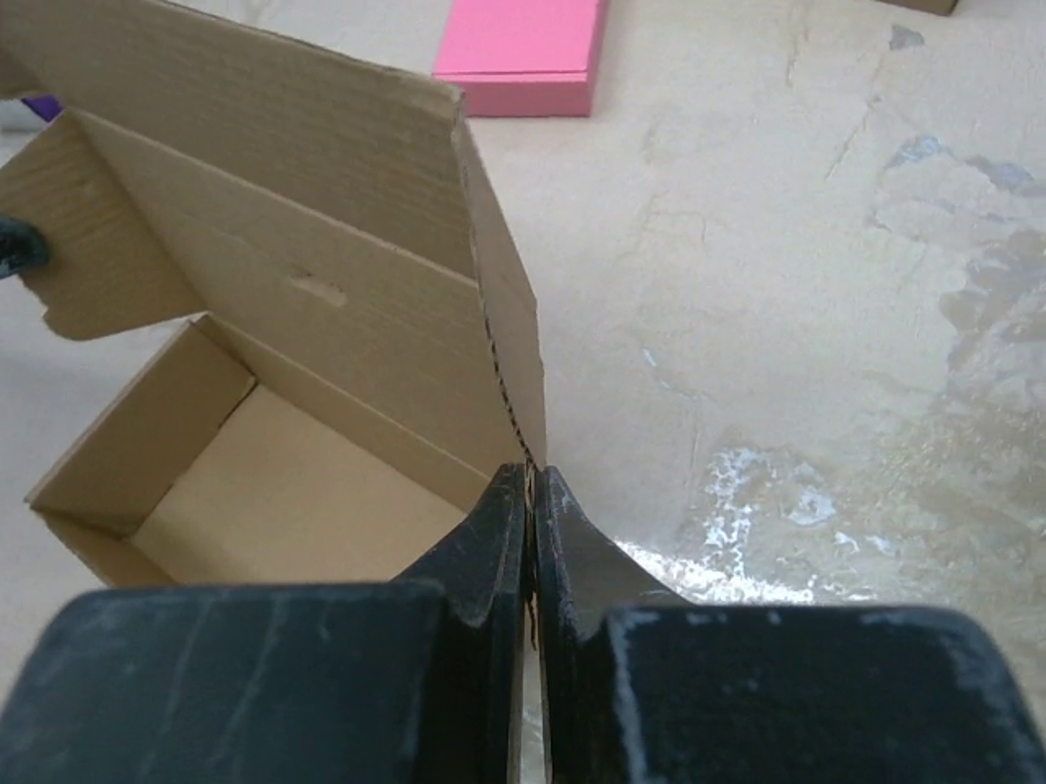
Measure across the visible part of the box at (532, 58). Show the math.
Actual size ≈ 8.2 cm
Endpoints: (437, 58), (597, 58)
Size in pixels = 597 − 437 = 160 px
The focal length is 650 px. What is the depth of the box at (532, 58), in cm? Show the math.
Depth = focal length × actual size / size in pixels = 650 × 8.2 / 160 = 33.3 cm
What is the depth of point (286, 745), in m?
0.029
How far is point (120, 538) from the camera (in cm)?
27.4
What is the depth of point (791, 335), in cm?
26.9
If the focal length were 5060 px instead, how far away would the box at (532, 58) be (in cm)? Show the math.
Depth = focal length × actual size / size in pixels = 5060 × 8.2 / 160 = 259.3 cm
